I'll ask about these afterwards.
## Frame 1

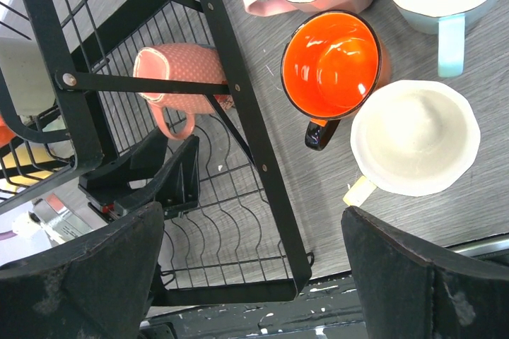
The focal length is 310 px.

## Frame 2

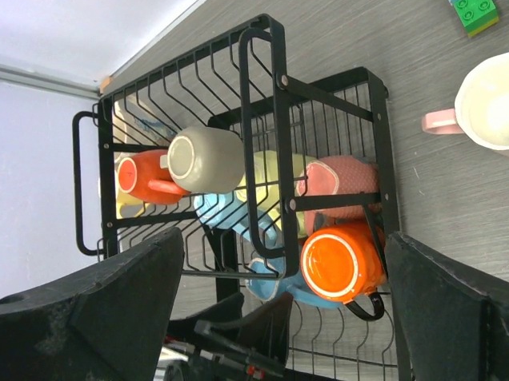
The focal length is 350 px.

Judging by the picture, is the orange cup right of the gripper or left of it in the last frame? Right
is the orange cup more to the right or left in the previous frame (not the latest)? Right
